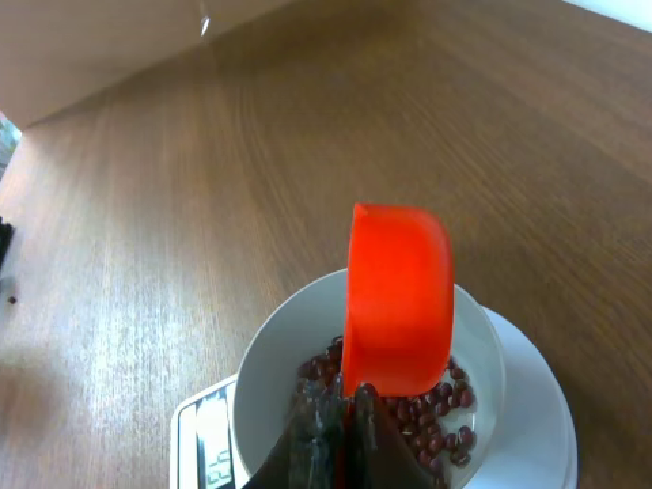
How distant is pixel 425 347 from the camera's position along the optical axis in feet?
0.343

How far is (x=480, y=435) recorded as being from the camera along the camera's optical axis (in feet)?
0.629

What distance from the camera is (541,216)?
1.035 ft

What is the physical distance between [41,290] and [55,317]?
5.7cm

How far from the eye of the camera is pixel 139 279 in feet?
1.399

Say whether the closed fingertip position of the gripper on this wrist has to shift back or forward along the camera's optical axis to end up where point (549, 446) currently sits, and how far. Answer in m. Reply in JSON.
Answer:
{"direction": "forward", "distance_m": 0.092}

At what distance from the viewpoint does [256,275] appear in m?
0.376

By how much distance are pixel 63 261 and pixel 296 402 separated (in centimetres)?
38.8

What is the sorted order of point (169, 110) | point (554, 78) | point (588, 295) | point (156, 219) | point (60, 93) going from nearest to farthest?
1. point (588, 295)
2. point (554, 78)
3. point (156, 219)
4. point (169, 110)
5. point (60, 93)

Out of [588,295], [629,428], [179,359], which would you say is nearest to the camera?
[629,428]

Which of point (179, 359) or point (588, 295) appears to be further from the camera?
point (179, 359)

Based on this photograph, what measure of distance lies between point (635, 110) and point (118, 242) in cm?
50.8

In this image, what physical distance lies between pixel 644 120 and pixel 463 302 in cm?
27.4

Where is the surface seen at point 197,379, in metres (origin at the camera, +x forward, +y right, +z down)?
(0.324, -0.092, 0.098)

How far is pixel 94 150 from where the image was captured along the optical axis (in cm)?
67.2

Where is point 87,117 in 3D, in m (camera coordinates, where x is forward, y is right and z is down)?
(0.781, -0.412, -0.220)

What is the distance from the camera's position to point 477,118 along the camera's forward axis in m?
0.416

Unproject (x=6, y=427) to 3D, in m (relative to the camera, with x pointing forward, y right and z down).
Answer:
(0.359, -0.252, 0.144)

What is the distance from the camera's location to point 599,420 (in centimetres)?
21.8

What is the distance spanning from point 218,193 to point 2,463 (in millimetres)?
288

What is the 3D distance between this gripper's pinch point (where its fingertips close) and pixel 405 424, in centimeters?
13.1

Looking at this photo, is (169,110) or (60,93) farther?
(60,93)

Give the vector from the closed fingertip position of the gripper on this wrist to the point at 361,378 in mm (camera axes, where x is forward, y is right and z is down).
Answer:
(13, 4, -2)

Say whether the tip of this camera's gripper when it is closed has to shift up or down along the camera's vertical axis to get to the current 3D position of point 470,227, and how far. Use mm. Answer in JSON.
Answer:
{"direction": "up", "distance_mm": 48}

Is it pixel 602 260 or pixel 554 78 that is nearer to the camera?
pixel 602 260

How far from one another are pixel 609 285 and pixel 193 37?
810mm

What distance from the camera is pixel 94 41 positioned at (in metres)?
0.790
